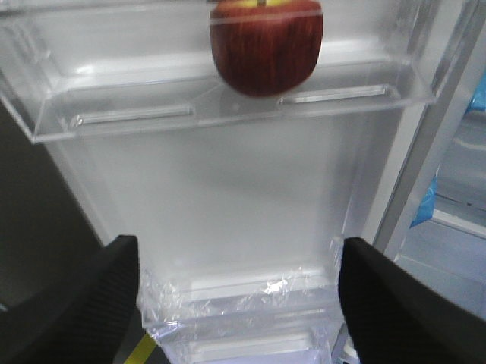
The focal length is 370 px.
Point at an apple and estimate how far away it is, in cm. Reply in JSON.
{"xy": [266, 41], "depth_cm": 22.6}
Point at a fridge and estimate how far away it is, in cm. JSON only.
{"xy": [241, 191], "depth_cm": 43.3}
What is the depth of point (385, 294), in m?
0.090
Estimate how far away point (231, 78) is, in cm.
24.8
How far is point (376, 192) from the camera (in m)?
0.433
